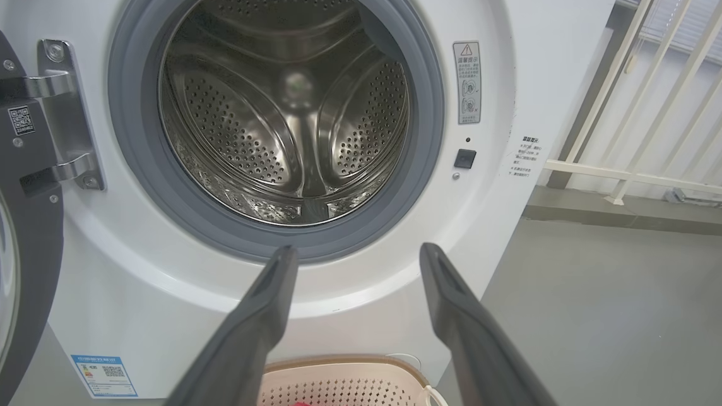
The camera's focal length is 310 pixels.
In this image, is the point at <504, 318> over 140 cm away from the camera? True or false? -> false
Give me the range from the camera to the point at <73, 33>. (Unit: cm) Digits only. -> 26.5
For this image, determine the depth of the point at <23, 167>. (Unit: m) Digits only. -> 0.240
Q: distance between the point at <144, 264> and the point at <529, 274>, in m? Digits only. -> 1.100
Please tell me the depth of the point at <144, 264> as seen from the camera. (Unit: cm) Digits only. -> 37.2
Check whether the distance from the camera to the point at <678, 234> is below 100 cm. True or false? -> false
